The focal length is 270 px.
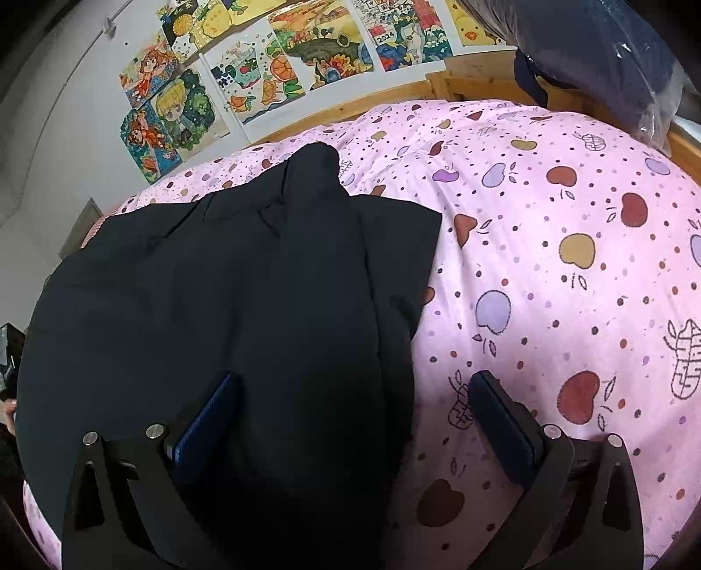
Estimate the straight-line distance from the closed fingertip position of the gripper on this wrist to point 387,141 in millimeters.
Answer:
229

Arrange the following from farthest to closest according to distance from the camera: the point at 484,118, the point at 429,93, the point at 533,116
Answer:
1. the point at 429,93
2. the point at 484,118
3. the point at 533,116

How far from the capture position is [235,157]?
1.296 ft

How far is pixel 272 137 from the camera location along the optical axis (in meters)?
0.782

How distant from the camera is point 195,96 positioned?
2.180ft

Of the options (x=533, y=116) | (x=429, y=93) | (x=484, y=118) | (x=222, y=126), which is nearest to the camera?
(x=533, y=116)

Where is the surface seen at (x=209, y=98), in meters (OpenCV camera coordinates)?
(-0.517, -0.710, 0.683)

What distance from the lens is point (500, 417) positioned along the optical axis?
70 mm

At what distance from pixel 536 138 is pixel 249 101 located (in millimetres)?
957

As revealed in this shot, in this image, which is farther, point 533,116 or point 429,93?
point 429,93

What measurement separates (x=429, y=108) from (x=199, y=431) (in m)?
0.378

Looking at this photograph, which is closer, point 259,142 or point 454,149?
point 454,149

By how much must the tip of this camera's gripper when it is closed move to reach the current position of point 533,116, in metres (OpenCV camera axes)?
(0.139, -0.175, 0.010)

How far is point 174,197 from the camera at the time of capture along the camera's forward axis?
39.0 centimetres

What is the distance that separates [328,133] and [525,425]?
1.334 feet

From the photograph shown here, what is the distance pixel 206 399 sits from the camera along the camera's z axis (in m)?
0.081

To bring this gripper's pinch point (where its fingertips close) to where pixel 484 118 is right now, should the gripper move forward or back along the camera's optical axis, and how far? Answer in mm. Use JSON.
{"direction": "forward", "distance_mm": 53}

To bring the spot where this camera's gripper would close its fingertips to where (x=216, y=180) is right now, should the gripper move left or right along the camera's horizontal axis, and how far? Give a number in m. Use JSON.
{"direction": "left", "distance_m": 0.225}

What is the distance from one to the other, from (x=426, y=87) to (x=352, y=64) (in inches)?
9.76

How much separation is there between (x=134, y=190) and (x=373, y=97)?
113.1 centimetres

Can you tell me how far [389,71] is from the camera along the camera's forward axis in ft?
2.147

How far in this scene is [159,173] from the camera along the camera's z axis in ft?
2.849

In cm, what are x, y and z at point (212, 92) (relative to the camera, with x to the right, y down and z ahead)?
(-50.2, -72.8, 66.8)

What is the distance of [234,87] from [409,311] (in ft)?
3.334

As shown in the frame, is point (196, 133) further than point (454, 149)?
Yes

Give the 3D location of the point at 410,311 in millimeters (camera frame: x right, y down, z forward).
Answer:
(25, 7, 114)

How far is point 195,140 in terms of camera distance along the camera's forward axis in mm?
794
